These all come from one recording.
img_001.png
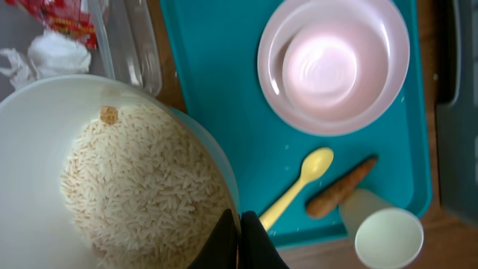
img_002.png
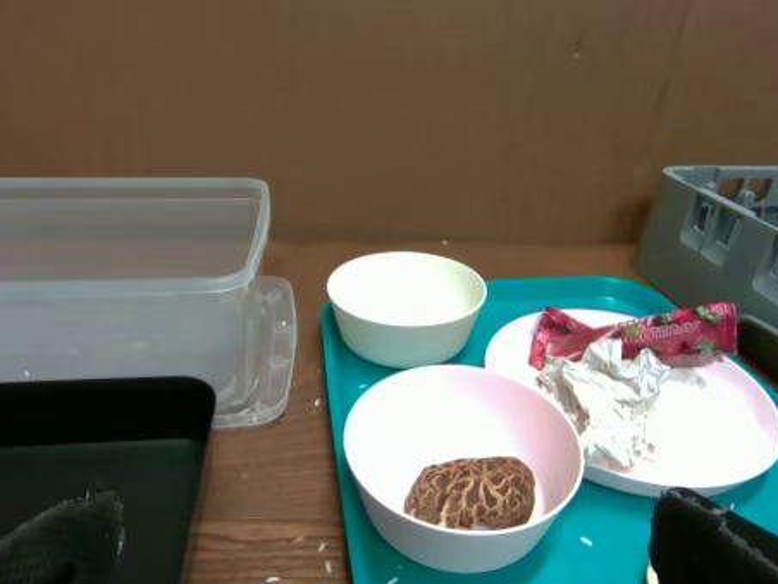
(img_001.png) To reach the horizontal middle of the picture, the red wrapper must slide right.
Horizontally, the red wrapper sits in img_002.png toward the right.
